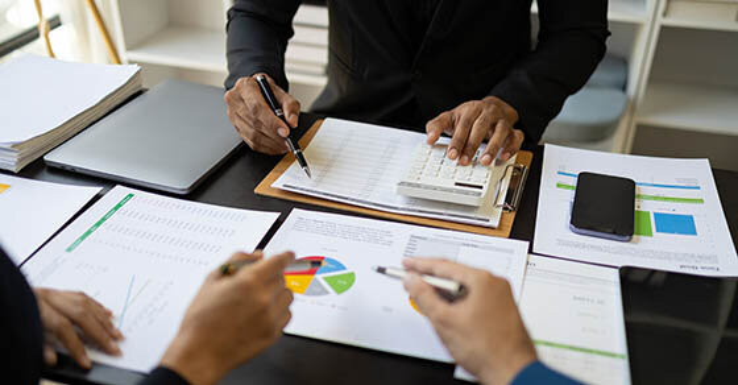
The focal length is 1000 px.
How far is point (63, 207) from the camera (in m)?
1.167
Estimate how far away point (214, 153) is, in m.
1.261
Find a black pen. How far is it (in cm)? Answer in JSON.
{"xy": [285, 120], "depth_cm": 128.2}
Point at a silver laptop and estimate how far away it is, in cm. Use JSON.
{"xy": [154, 139], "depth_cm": 128.2}
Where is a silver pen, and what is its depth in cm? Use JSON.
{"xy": [428, 280], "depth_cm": 98.9}
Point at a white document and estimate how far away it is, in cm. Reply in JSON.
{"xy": [370, 292], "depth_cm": 104.4}
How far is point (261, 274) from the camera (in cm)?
96.8
